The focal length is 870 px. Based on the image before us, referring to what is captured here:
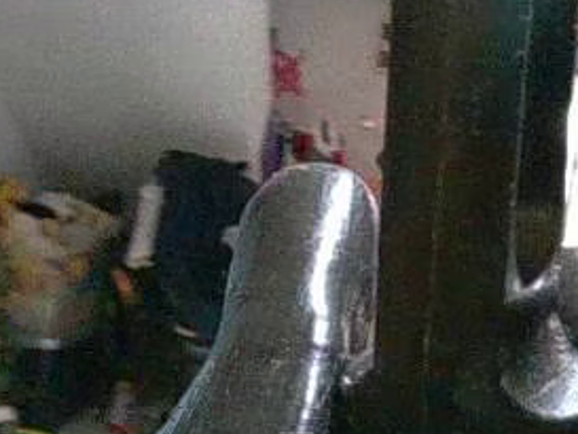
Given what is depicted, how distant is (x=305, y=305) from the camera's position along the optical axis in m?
0.076

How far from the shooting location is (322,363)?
0.070m

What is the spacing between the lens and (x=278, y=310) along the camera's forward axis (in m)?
0.075

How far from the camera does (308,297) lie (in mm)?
78

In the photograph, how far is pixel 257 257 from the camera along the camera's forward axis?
0.281 ft

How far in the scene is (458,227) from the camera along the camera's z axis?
0.062m

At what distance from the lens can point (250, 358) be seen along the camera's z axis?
0.225 ft

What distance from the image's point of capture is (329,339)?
0.073 meters

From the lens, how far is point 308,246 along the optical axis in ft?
0.285
